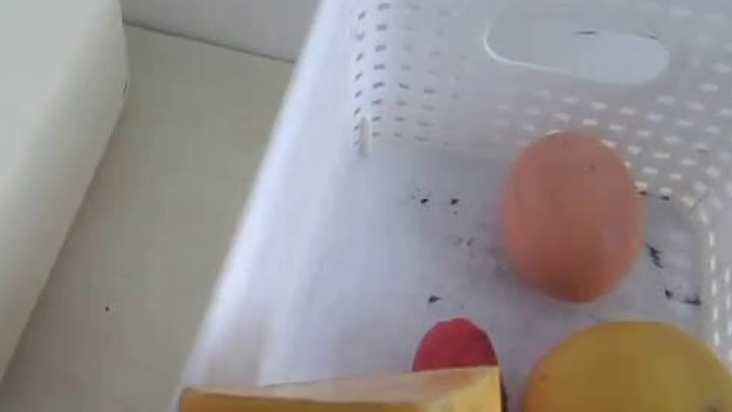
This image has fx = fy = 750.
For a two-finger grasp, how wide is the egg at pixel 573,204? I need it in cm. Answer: 4.2
